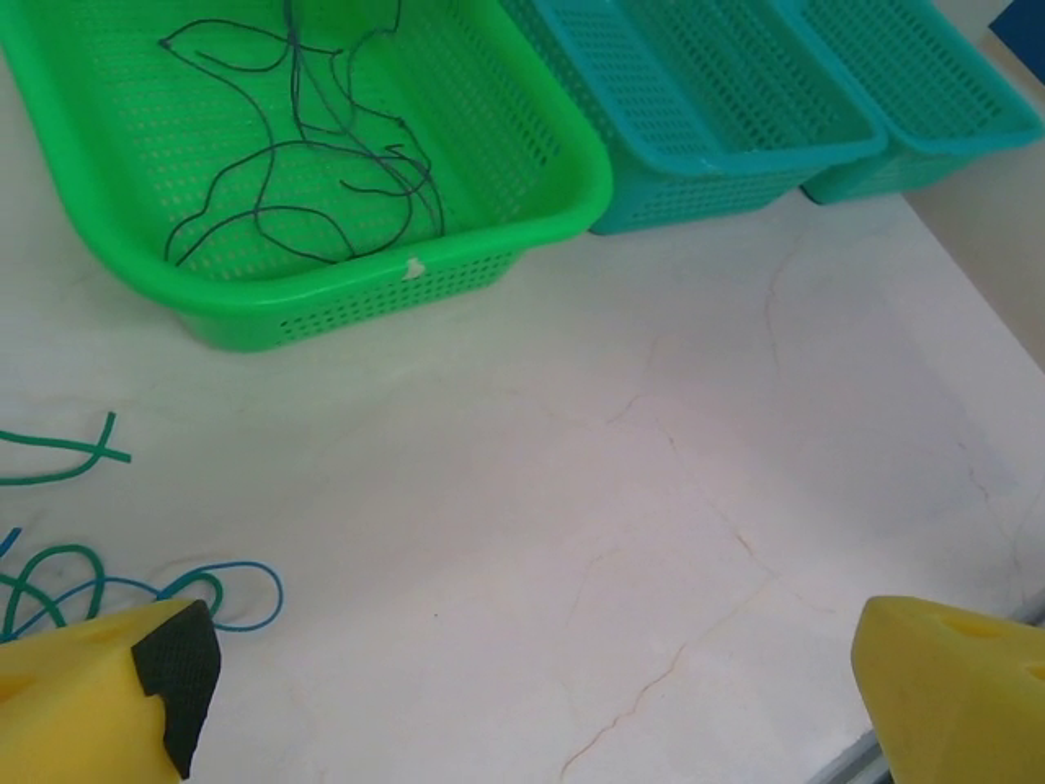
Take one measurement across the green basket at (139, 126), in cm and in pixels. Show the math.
Actual size ≈ 25.5 cm
Opposite edges: (54, 175), (609, 175)
Size in pixels = 609 − 54 = 555 px
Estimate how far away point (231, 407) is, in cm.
32.0
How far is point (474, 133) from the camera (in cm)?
42.3
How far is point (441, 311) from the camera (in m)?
0.393
